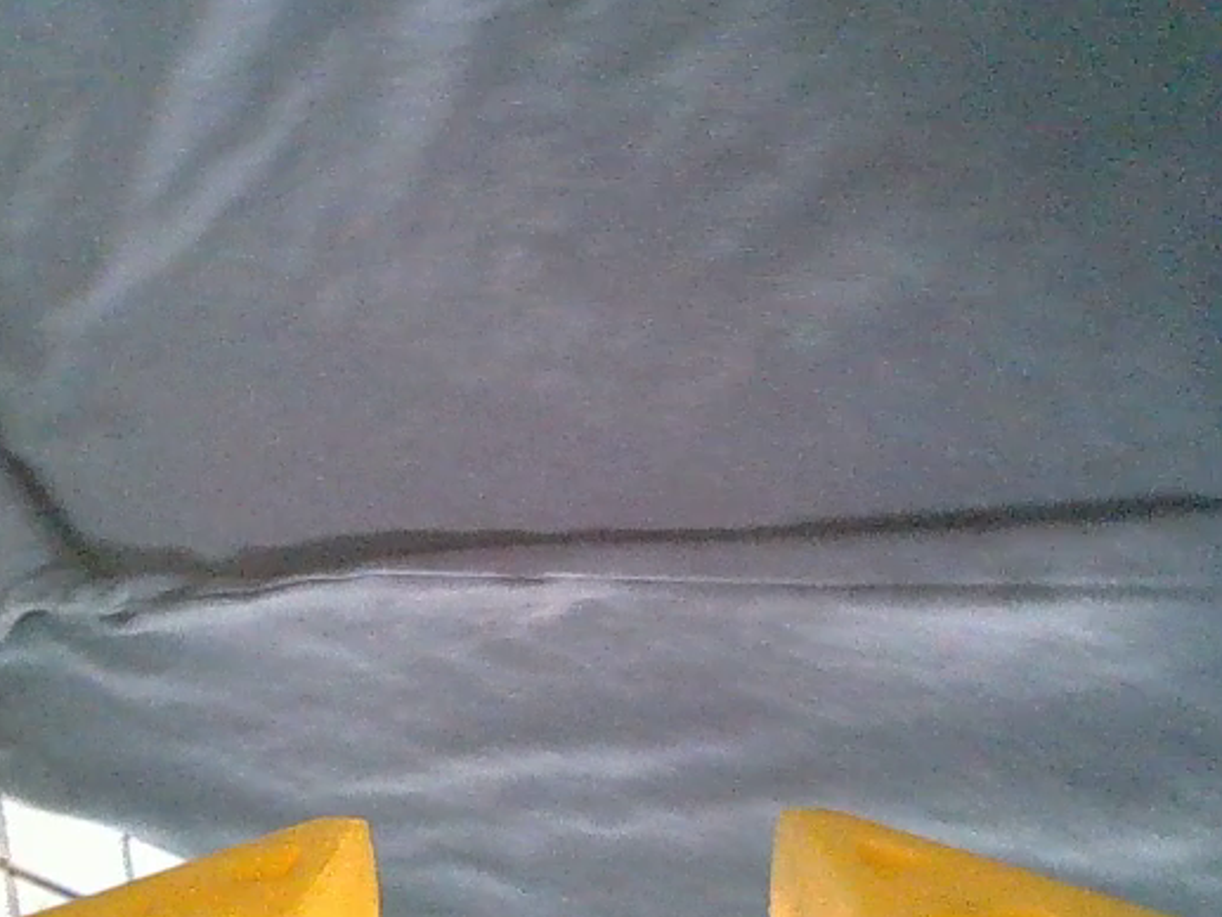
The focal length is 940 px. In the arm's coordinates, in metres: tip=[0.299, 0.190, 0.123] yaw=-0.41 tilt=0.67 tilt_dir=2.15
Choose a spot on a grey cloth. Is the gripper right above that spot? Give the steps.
Grey cloth: at (277, 301)
Going straight down, the gripper lands at: (878, 631)
Gap right in the image ≈ -0.165 m
Gap up in the image ≈ 0.076 m
Image right, in the arm's axes = (cos(yaw), sin(yaw)) = (cos(-0.41), sin(-0.41)) = (0.917, -0.399)
Image up, in the arm's axes = (-sin(yaw), cos(yaw)) = (0.399, 0.917)
Move = gap right * image right + gap up * image up = -0.165 * (0.917, -0.399) + 0.076 * (0.399, 0.917) = (-0.121, 0.136) m
Goal = tip + move = (0.299, 0.190) + (-0.121, 0.136) = (0.178, 0.326) m
Length of the move = sqrt((-0.121)^2 + 0.136^2) = 0.182 m
Lined up (within 0.02 m)? 0.182 >= 0.02, so no
